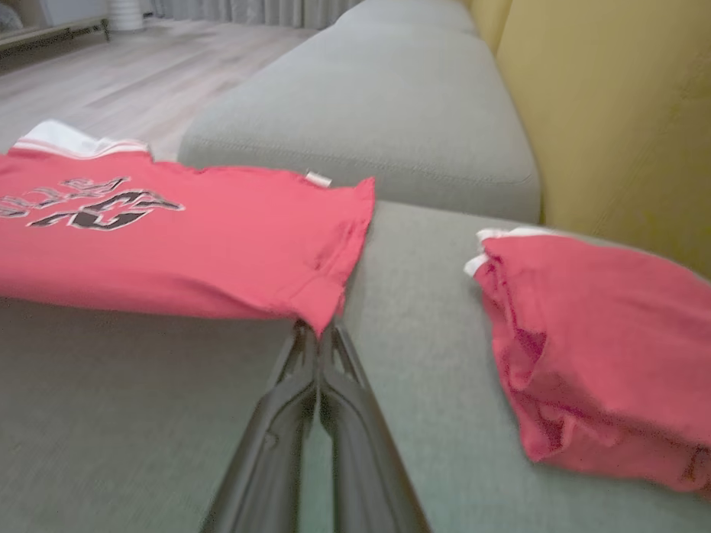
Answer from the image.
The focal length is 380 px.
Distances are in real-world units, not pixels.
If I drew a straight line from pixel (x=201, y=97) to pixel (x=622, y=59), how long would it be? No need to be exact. 166 centimeters
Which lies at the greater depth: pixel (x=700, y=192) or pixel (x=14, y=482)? pixel (x=700, y=192)
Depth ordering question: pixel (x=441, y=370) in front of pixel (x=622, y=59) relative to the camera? yes
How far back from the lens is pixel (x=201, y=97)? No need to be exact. 169 centimeters
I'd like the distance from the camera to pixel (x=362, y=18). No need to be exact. 149 centimeters
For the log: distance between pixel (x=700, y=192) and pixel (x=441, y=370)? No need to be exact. 39 centimeters
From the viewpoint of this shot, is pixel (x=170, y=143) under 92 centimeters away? no
